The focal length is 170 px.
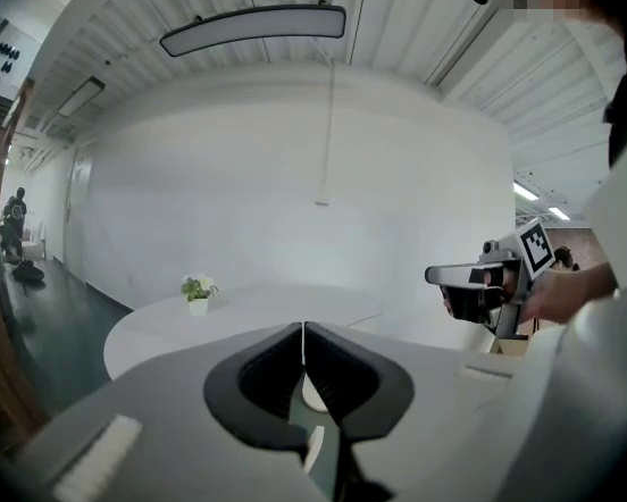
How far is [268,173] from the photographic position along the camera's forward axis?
3.671ft

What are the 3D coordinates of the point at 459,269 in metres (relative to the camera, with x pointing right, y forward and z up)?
(0.181, 0.178, -0.025)

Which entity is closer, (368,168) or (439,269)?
(439,269)

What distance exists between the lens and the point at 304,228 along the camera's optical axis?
1.16 meters

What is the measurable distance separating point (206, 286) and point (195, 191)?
1007 millimetres

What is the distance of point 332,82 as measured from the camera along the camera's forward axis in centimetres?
104.4

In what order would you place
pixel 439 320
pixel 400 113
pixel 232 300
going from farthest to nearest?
pixel 439 320 → pixel 400 113 → pixel 232 300

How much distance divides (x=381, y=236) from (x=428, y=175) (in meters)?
0.64

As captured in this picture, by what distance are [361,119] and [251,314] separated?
1466 millimetres

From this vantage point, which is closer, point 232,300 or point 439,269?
point 439,269

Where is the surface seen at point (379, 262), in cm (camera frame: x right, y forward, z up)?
(47.5, 118.8, -8.8)

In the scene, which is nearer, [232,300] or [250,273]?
[232,300]

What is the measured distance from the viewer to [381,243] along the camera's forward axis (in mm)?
1175

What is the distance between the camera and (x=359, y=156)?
3.650 ft

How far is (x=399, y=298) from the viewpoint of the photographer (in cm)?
121.9

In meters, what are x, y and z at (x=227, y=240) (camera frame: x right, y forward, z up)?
(-0.625, 1.163, 0.075)

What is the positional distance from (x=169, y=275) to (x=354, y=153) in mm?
1779

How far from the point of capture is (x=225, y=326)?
51.2 cm

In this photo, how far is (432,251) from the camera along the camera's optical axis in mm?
1188

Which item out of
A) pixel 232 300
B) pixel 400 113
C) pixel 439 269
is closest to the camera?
pixel 439 269

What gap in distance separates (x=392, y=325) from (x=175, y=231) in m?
1.90

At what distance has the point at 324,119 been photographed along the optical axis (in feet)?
3.55

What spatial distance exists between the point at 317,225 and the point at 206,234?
33.11 inches
